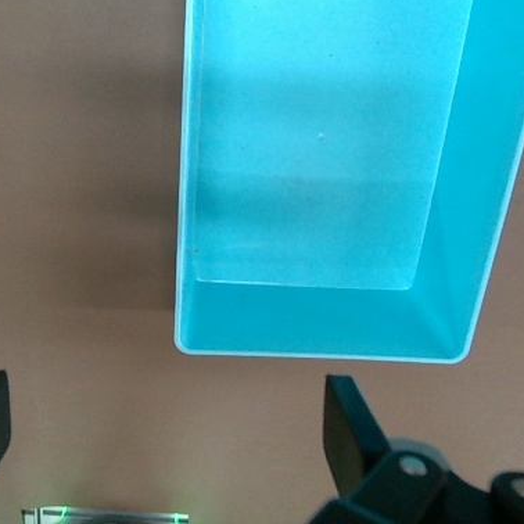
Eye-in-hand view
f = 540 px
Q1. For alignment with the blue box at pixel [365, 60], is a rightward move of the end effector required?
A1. yes

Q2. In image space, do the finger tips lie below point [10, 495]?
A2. no

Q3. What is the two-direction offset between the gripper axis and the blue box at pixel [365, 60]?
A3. right by 14.7 cm, up by 13.8 cm

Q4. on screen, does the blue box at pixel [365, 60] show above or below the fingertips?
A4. above

